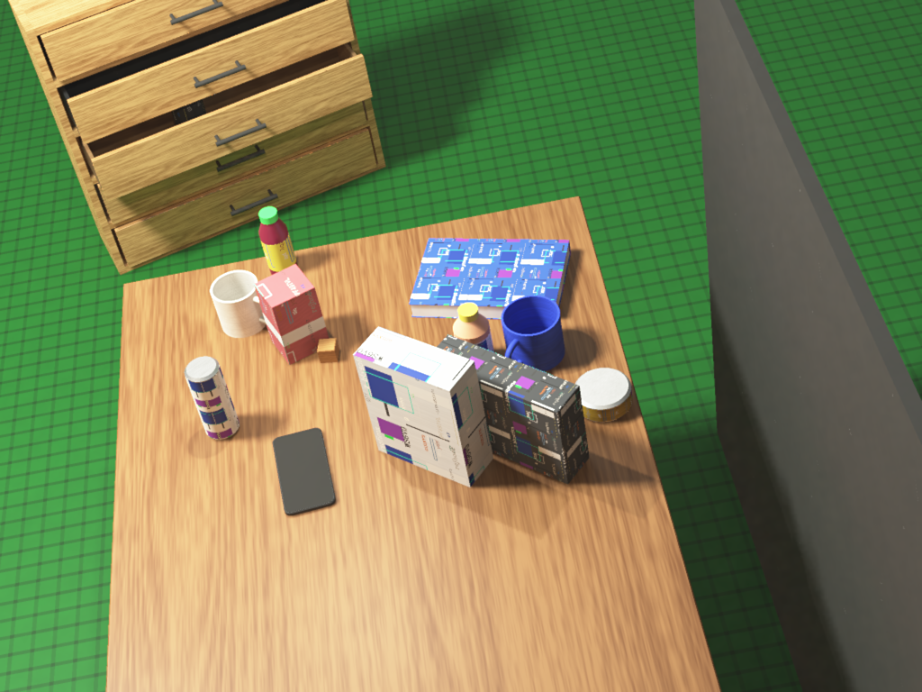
the box at (528, 412) range from camera - 226 cm
camera range to point (159, 368) - 262 cm
direct distance the mug at (238, 304)–the box at (528, 412) - 58 cm
depth at the book at (487, 274) - 262 cm
more distant of point (786, 621) / point (473, 395) - Point (786, 621)
the mug at (238, 304) depth - 259 cm
